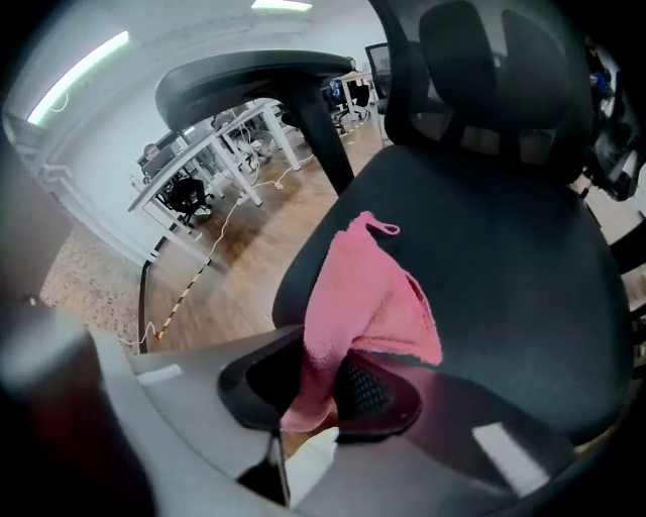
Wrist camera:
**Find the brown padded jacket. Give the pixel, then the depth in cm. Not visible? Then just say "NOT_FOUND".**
NOT_FOUND

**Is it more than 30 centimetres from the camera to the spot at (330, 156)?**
no

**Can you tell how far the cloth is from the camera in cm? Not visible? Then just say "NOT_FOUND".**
8.7 centimetres

